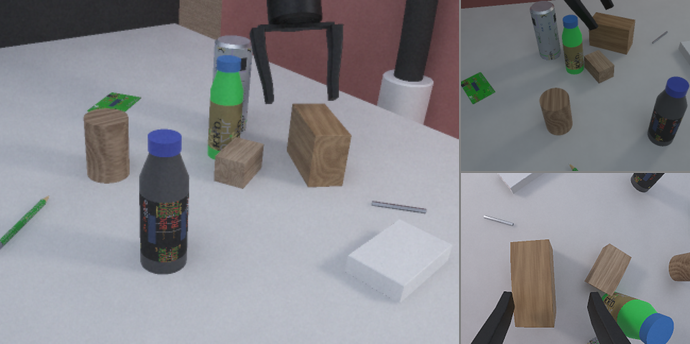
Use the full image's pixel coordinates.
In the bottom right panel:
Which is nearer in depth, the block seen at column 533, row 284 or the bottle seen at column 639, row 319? The bottle
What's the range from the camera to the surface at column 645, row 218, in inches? 9.9 inches
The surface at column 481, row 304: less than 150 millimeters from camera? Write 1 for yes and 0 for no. 0
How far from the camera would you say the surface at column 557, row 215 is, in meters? 0.235 meters
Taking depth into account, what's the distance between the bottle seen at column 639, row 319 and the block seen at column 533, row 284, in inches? 4.5 inches
